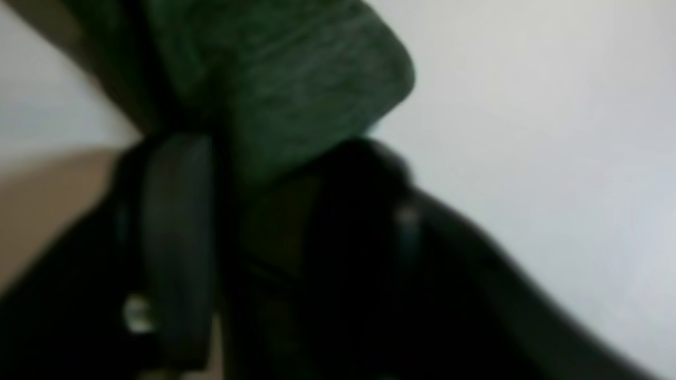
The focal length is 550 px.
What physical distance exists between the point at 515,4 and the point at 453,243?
2.57 inches

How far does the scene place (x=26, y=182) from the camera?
0.384ft

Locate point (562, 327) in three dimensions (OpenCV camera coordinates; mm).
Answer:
(26, 16, 66)

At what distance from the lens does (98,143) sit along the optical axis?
0.12 m

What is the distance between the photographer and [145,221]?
3.27 inches

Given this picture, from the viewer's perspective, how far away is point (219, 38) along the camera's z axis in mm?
103

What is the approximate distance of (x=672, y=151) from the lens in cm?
12.1

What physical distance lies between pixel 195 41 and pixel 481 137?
0.06 metres

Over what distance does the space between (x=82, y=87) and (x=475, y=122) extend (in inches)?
3.42

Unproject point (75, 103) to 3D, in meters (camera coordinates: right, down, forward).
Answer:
(-0.060, -0.020, 0.119)

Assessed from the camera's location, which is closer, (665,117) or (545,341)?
(545,341)

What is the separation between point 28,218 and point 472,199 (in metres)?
0.10

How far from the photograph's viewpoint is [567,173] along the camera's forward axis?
11.9cm

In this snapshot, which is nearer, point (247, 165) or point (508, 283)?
point (508, 283)

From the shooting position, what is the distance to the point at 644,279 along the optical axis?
0.12 meters

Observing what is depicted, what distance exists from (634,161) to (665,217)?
13 millimetres

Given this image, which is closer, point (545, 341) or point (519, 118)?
point (545, 341)

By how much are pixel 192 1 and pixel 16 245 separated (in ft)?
0.22

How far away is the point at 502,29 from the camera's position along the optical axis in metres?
0.12

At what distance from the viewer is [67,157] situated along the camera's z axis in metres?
0.12

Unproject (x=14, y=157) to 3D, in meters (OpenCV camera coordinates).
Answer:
(-0.074, -0.007, 0.117)
